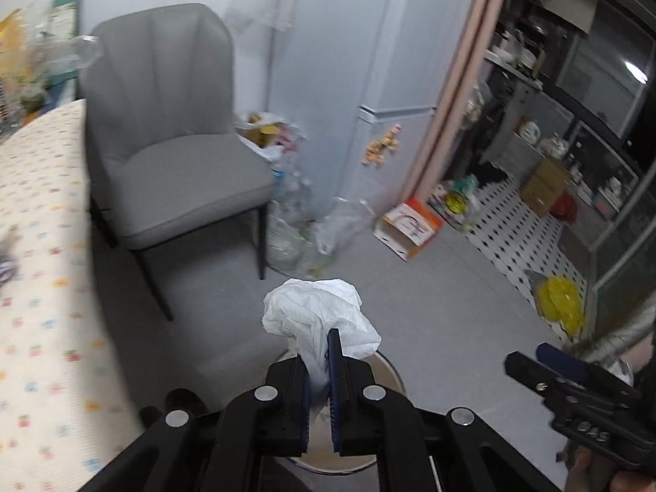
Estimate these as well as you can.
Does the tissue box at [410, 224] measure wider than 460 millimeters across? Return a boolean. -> False
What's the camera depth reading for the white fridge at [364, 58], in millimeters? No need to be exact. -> 662 millimeters.
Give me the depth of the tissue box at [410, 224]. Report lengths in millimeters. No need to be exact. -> 1195 millimeters.
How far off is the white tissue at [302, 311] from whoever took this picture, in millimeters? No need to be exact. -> 130 millimeters.
